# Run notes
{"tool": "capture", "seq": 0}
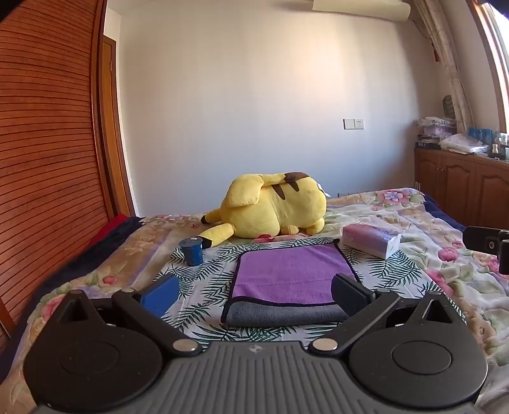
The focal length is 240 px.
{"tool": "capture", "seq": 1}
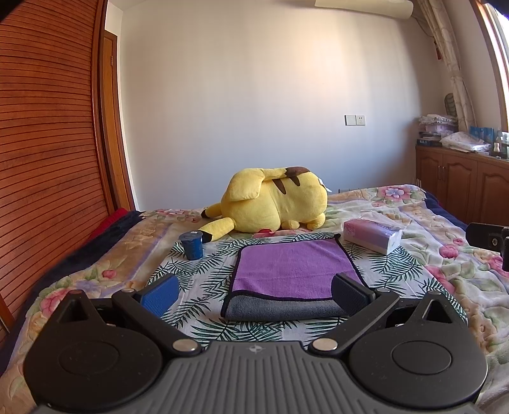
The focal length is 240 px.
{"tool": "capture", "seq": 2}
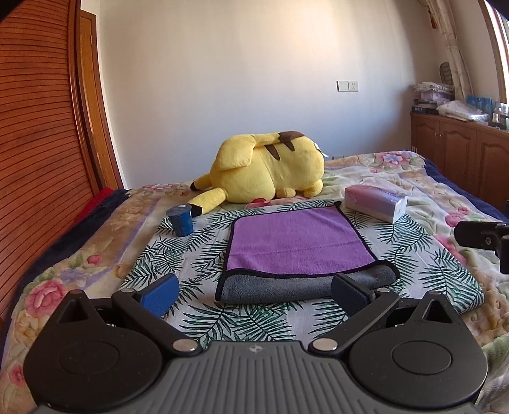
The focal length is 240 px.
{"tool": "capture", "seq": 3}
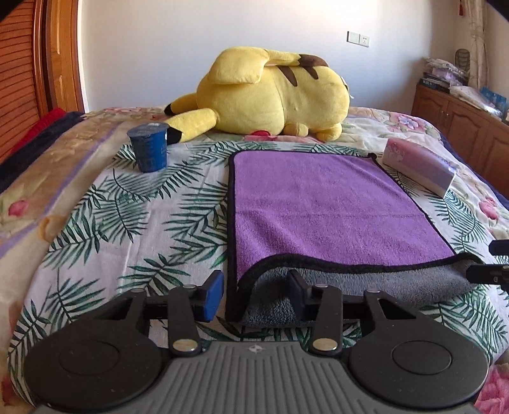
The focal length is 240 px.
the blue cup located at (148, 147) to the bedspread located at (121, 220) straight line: 0.121 m
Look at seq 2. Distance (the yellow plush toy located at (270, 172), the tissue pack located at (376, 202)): 0.344 m
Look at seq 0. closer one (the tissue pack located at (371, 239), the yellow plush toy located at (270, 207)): the tissue pack
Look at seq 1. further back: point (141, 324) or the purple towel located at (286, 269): the purple towel located at (286, 269)
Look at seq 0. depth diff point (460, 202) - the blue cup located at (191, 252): 0.517 m
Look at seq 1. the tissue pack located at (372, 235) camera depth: 0.557 m
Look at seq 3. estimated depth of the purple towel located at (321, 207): 0.275 m
